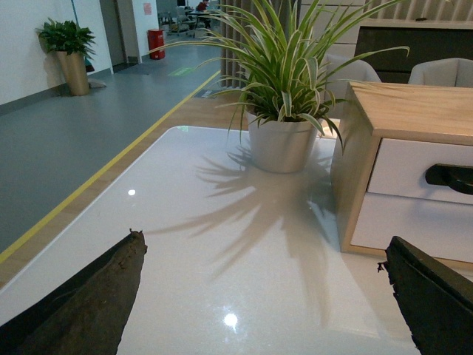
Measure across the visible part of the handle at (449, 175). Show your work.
Real span ~ 2.7 cm
Endpoints: (448, 187), (451, 165)
Span in the image = sqrt((451 - 448)**2 + (187 - 165)**2) = 22 px
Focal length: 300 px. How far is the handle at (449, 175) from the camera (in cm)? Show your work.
Distance = focal length * real span / span in the image = 300 * 2.7 / 22 = 36.8 cm
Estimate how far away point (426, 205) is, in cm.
38.5
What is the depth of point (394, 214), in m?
0.402
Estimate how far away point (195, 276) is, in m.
0.422
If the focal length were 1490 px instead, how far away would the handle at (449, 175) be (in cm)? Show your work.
Distance = focal length * real span / span in the image = 1490 * 2.7 / 22 = 182.9 cm
